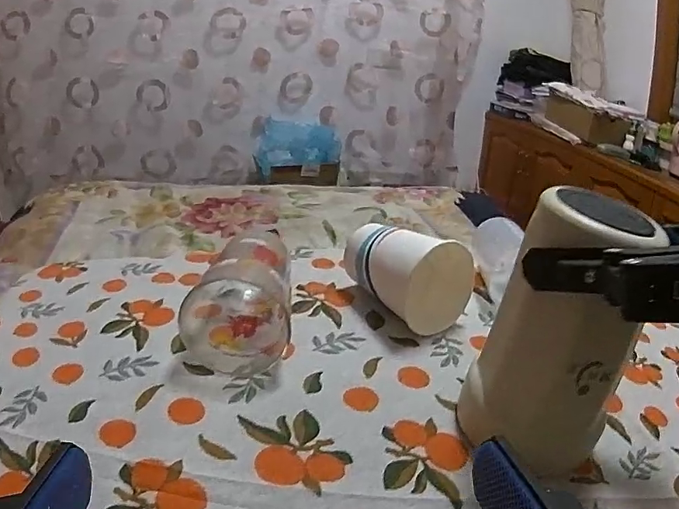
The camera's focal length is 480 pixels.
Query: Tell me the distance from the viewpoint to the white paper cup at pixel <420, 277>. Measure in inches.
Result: Approximately 12.0in.
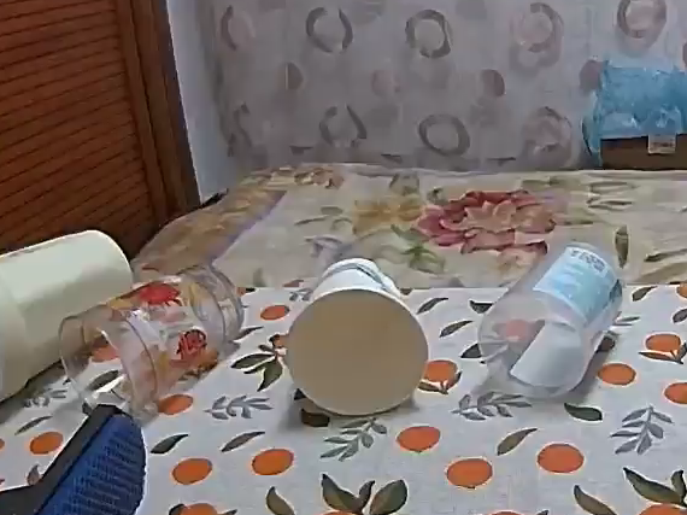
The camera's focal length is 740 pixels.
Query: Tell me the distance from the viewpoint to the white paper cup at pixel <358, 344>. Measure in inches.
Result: Approximately 14.3in.
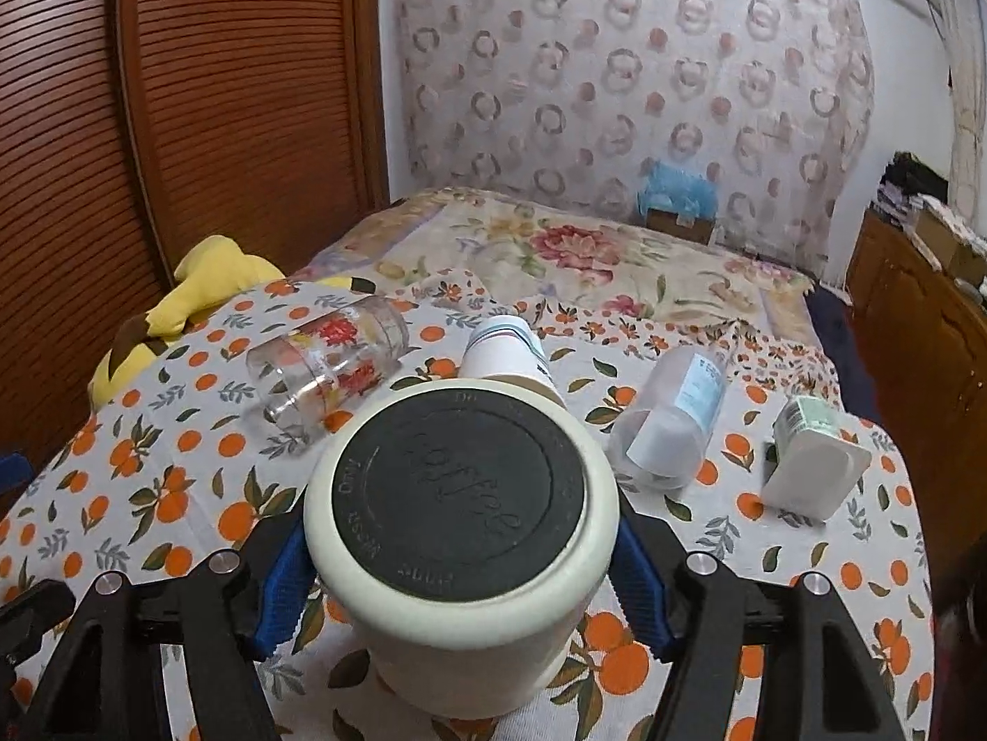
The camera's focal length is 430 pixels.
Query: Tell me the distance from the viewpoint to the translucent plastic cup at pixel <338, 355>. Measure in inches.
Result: Approximately 10.3in.
